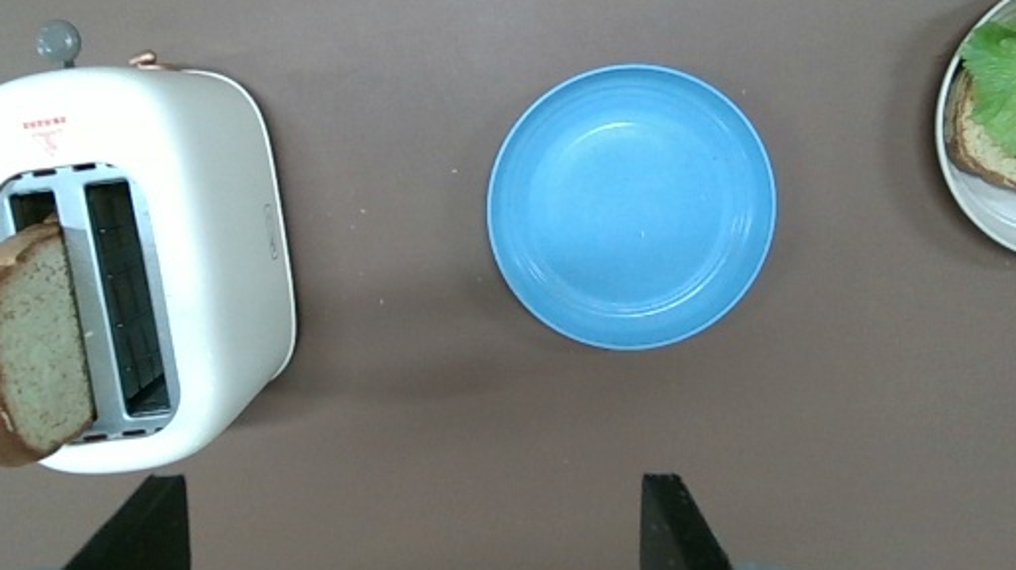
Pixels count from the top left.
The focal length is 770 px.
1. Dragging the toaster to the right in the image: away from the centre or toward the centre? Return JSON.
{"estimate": "toward the centre"}
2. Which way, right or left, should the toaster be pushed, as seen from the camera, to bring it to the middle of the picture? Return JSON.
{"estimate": "right"}
